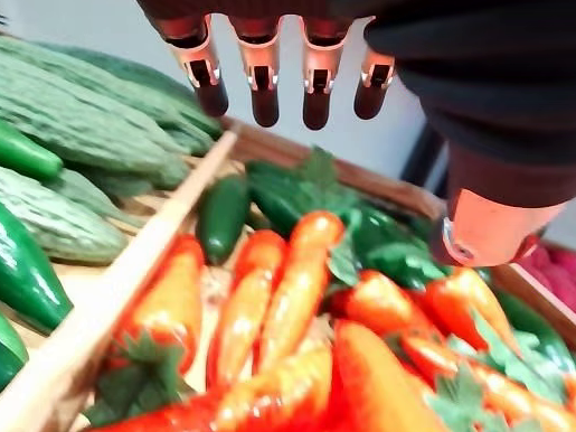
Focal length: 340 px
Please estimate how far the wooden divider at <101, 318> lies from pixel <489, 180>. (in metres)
My estimate is 0.136 m.
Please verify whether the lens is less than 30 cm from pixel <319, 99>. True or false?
true
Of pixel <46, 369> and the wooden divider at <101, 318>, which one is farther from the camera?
The wooden divider at <101, 318> is farther.
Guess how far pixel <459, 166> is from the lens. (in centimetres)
It's about 8.4 cm away.
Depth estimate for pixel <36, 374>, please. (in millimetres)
It's 105 mm away.
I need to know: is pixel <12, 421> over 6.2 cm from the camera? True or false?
true
